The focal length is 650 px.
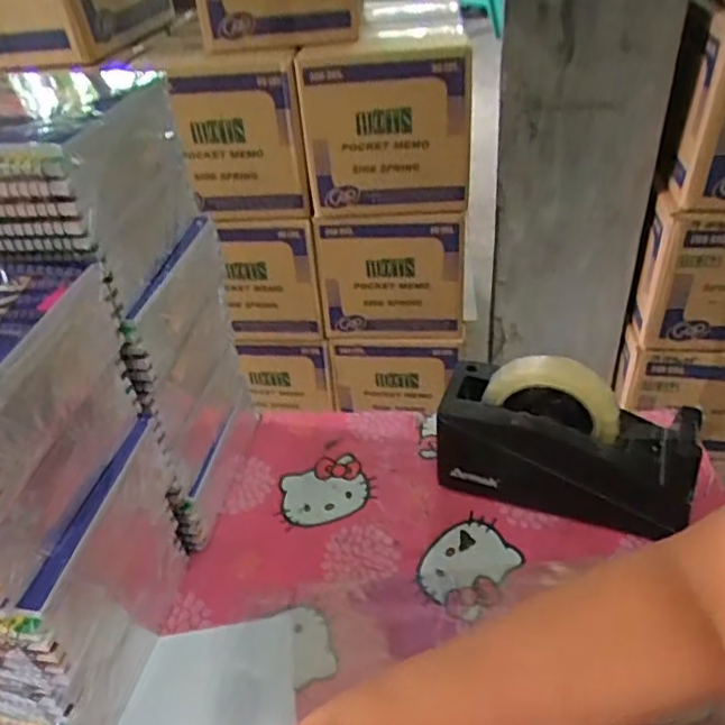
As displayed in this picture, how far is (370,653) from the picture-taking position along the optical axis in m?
0.47

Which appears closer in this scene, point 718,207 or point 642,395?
point 718,207

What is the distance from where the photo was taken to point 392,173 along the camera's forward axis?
1.23 m

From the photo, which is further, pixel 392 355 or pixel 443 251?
pixel 392 355

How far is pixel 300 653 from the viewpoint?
47.4 cm

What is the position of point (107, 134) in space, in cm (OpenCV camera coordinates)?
(-15.0, -13.4, 38.3)

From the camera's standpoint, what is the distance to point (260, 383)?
1.56 metres

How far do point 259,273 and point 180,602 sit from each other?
95.4 centimetres

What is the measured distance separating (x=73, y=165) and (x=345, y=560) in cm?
35.5

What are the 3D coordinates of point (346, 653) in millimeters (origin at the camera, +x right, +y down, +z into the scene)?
(-12, 212, 473)

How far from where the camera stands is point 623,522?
519 mm

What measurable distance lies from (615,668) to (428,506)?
259 millimetres

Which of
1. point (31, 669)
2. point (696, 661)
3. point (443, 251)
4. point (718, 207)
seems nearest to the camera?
point (696, 661)

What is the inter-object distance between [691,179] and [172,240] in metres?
0.95

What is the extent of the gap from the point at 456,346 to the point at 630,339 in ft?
1.18

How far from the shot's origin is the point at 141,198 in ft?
1.45

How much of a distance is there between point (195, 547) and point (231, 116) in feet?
2.91

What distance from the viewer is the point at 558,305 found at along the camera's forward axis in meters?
1.43

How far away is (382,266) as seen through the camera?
134.1cm

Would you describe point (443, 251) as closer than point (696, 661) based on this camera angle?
No

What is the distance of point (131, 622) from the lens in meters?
0.48

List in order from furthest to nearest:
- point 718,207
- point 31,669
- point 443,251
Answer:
1. point 443,251
2. point 718,207
3. point 31,669

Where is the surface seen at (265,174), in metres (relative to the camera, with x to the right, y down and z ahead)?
(-0.187, -0.362, 1.255)
